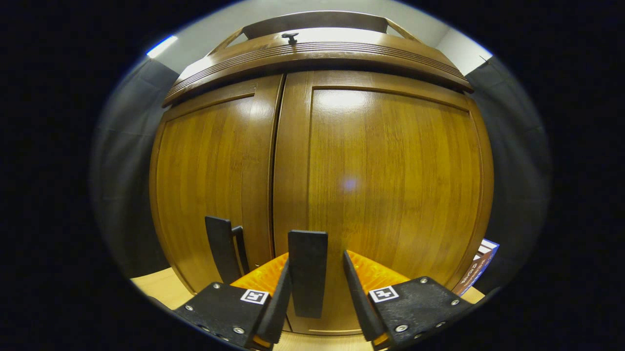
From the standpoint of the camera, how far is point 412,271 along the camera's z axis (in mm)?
123

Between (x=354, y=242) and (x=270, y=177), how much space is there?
11.1 centimetres

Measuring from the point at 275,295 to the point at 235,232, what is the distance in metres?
0.099

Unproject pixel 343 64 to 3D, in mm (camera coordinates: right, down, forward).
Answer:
(37, -165, 143)

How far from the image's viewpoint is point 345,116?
0.142m

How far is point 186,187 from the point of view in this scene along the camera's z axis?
0.557 feet

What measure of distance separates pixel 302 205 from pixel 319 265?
0.213 feet

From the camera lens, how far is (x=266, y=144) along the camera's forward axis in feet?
0.501

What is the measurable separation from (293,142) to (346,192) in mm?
74

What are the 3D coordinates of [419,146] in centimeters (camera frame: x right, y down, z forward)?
(10.7, -3.8, 12.9)

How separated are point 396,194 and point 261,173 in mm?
134

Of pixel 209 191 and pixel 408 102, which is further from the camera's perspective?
pixel 209 191

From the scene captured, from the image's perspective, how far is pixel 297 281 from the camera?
109 mm

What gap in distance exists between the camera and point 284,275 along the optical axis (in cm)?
9.5

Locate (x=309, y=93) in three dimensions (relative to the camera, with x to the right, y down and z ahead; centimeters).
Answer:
(-0.4, -10.6, 14.7)

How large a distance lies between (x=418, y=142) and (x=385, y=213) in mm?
89

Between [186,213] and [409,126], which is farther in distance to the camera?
[186,213]

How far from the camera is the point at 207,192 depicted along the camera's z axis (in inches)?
6.44

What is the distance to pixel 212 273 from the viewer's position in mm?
162

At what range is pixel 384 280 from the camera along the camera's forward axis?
2.94 inches
